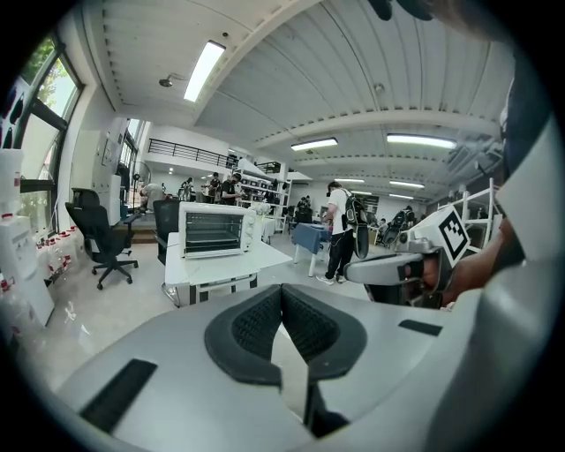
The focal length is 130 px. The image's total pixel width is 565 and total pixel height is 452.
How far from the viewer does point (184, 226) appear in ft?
1.849

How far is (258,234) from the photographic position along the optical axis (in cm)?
99.4

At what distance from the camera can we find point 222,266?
611 millimetres

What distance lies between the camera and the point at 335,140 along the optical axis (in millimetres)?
2337

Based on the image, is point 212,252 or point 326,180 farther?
point 326,180

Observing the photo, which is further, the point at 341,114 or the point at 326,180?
the point at 326,180

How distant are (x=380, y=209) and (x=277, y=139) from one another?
500.7cm

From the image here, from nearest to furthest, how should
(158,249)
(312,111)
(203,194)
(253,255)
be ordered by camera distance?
(253,255), (158,249), (312,111), (203,194)

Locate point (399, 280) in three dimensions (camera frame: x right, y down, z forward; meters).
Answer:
(0.159, 0.078, 0.137)

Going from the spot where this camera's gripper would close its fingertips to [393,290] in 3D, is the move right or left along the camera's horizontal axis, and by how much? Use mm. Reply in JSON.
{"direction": "right", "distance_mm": 166}

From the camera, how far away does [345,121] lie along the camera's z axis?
1964 mm

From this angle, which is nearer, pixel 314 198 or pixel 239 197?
pixel 239 197

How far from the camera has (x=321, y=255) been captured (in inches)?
116.88

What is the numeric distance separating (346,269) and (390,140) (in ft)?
9.449

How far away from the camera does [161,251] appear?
41.08 inches

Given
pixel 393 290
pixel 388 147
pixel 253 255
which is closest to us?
pixel 393 290

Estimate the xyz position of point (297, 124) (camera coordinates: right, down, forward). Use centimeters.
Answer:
(36.6, -219.8, 255.0)

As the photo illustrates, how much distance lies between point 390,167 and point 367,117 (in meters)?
2.718

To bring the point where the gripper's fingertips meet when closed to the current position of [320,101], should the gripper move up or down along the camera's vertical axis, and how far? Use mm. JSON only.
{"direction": "up", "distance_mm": 2086}

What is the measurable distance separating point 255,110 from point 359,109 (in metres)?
1.966

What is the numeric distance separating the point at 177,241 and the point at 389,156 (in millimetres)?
4759

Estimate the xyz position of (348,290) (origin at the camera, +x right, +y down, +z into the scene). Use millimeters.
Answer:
(1023, 1032, 1792)

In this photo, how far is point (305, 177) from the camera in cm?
523.5

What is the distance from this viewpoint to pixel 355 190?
5156 mm

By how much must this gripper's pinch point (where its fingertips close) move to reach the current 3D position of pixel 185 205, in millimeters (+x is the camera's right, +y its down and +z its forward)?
(-501, -145, 490)

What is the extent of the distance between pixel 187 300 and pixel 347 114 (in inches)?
142.21

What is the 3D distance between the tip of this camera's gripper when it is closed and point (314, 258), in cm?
206.5
